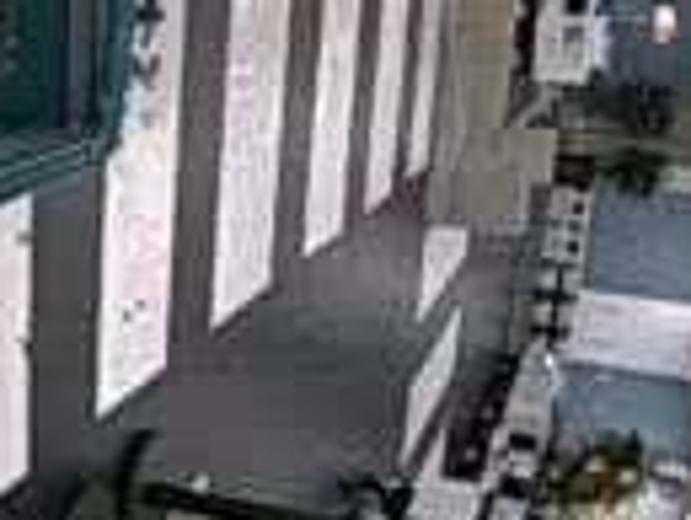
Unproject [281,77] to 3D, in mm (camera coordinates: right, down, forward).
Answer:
(-211, -578, 3675)

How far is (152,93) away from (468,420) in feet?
27.71

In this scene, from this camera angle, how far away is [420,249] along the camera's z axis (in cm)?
675.4

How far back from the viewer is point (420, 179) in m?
6.42

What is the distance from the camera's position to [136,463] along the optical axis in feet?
9.60

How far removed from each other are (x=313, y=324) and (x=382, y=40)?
1311 millimetres

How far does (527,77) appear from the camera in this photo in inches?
380.06

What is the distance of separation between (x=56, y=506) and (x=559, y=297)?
12.60m

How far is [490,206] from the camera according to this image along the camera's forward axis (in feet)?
22.68

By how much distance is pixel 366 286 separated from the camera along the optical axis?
5.45 metres

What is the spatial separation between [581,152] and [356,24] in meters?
10.32

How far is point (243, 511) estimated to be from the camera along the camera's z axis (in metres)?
2.95

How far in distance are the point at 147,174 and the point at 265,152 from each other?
0.89 m

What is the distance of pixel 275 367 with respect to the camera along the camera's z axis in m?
4.14

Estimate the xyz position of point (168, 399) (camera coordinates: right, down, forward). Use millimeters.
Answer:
(-486, 378, 3141)

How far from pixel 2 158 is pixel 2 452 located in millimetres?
2026

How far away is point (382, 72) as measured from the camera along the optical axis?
5.11 m

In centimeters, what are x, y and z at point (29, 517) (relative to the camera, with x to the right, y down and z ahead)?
(-67.4, 54.6, 243.2)
